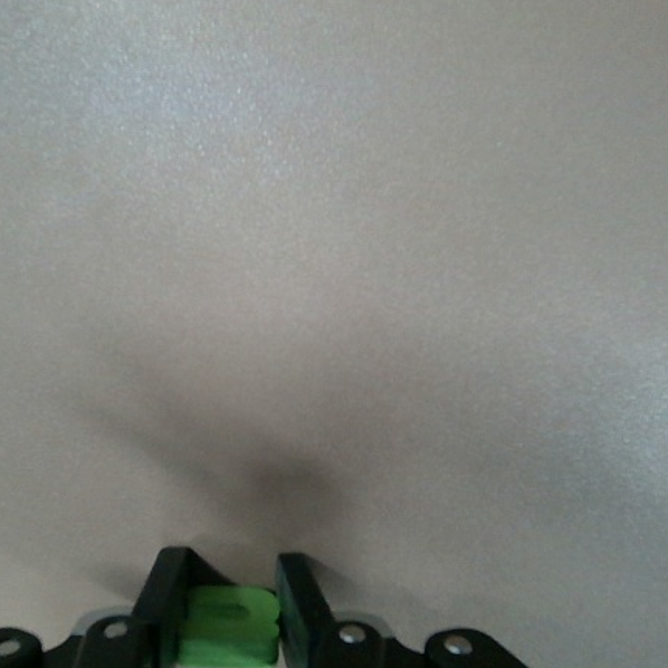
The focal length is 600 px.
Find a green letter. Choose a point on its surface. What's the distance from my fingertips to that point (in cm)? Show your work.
Where the fingertips would meet: at (235, 602), depth ~ 16.4 cm
Green letter: at (228, 628), depth ~ 13.9 cm
Ahead = object depth - fingertip depth = 13.9 - 16.4 = -2.5 cm
Right of the fingertips ~ 0.0 cm
Down from the fingertips ~ -0.3 cm
Straight-line distance = sqrt(ahead**2 + right**2 + down**2) = sqrt((-2.5)**2 + 0.0**2 + (-0.3)**2) = 2.5 cm
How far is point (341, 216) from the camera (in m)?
0.138
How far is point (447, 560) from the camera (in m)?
0.151
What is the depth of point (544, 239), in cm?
13.6
